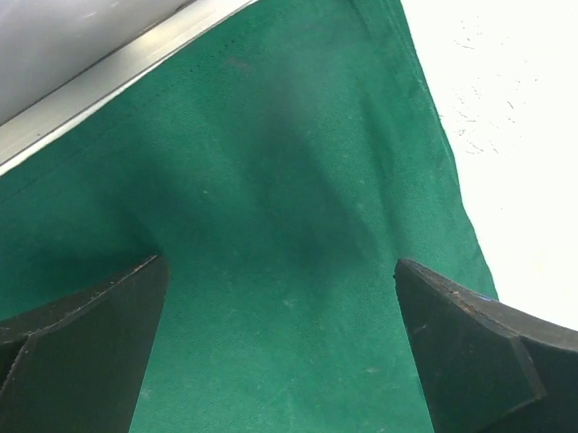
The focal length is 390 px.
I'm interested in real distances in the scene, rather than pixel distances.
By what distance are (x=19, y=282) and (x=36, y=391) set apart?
79mm

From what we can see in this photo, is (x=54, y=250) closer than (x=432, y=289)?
No

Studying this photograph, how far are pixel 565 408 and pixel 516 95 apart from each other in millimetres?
255

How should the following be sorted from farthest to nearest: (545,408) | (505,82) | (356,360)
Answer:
(505,82) → (356,360) → (545,408)

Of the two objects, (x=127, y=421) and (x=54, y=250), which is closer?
(x=127, y=421)

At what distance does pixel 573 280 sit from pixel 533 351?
1.037 feet

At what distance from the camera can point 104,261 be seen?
143 mm

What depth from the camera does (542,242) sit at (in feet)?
0.985

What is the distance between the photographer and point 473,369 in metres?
0.089

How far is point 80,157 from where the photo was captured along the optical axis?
134mm

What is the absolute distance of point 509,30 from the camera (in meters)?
0.250

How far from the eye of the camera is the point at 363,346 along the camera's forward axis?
0.634 ft

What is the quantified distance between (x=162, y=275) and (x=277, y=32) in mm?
100

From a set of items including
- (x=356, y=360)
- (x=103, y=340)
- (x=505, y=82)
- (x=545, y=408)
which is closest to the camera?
(x=545, y=408)

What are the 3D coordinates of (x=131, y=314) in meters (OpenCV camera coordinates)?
(-0.047, 0.029, 0.115)

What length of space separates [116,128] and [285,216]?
7.2 cm

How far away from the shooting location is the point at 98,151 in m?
0.135

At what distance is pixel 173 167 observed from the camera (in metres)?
0.142

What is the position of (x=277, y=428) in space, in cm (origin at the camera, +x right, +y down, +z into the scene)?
(-0.6, 10.2, 18.6)

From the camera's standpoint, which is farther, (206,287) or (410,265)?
(206,287)

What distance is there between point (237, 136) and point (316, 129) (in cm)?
3.3

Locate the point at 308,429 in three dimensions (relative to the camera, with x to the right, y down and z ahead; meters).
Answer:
(0.010, 0.106, 0.194)

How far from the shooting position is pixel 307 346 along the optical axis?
183mm
